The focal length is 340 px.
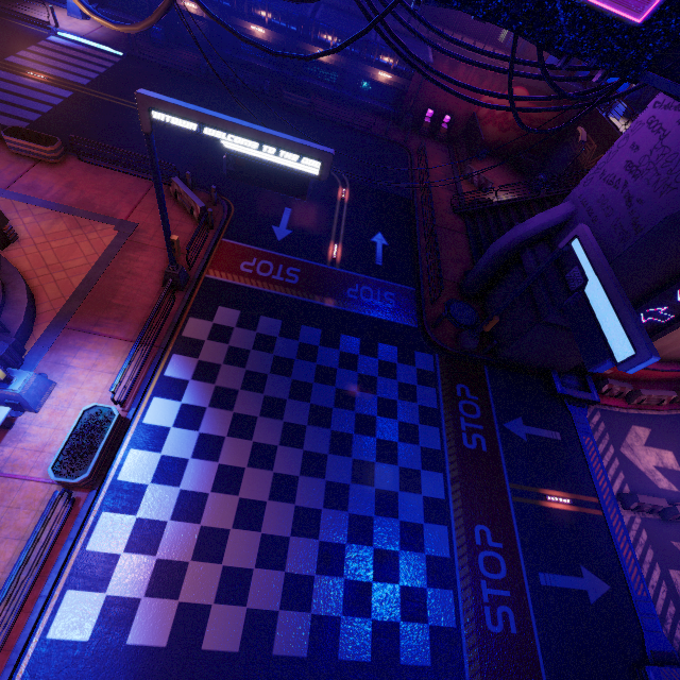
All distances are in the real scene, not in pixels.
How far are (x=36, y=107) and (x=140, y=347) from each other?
57.1ft

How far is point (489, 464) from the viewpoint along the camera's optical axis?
544 inches

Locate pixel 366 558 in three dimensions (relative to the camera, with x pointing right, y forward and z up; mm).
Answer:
(831, 10852, -6969)

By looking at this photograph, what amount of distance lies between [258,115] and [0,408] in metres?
24.0

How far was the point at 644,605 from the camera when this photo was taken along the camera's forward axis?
12.2m

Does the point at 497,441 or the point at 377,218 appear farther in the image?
the point at 377,218

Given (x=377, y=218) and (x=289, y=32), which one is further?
(x=289, y=32)

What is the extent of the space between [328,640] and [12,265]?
16336 millimetres

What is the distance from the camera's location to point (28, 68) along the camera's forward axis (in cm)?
2069

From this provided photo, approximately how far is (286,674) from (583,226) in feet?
51.7

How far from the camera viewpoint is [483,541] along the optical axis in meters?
12.1

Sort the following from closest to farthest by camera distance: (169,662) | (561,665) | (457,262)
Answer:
(169,662), (561,665), (457,262)

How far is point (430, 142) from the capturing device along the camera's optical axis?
29.3 meters

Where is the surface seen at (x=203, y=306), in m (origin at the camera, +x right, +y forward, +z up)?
(-5.83, 14.51, 1.43)

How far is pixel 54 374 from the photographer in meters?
11.3

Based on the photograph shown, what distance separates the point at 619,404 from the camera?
1753cm

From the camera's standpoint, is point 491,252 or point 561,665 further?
point 491,252

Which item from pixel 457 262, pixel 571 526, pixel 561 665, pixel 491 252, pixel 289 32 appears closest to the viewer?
pixel 561 665

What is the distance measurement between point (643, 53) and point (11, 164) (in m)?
23.9

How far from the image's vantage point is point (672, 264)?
39.5 ft

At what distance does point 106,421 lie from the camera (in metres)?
10.2

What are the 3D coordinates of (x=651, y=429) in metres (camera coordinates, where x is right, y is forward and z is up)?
(15.86, 17.30, -4.57)

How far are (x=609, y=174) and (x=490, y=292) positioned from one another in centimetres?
698
